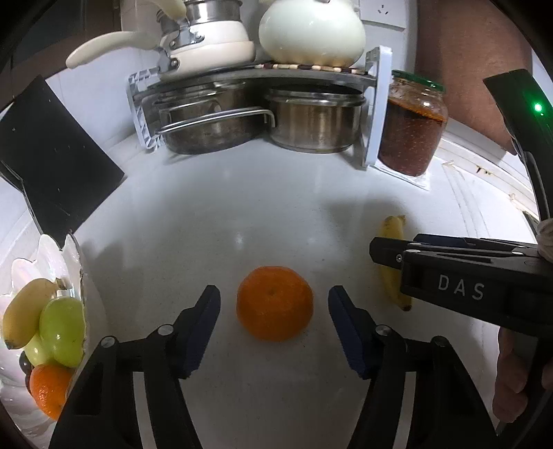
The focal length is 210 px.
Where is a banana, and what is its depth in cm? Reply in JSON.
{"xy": [393, 285], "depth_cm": 12.9}
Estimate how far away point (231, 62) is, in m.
0.233
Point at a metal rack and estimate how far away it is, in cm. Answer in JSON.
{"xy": [262, 74], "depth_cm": 20.3}
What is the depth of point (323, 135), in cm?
27.6
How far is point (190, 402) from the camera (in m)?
0.094
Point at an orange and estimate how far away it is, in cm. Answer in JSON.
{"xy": [274, 303], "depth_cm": 10.7}
